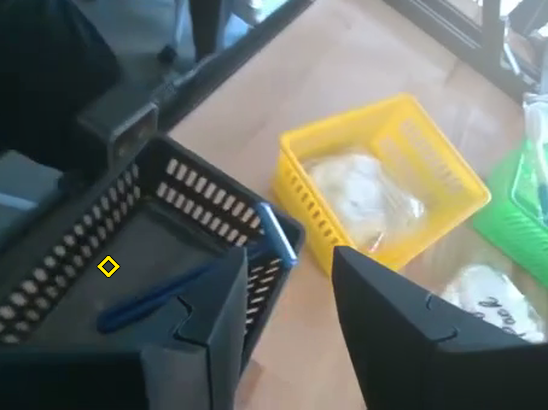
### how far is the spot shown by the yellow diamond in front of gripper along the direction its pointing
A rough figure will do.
0.11 m or so.

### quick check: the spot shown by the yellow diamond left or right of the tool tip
Left, as far as I can tell.

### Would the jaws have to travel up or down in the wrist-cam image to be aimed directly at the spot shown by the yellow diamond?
Shift down, then it points at the spot shown by the yellow diamond.

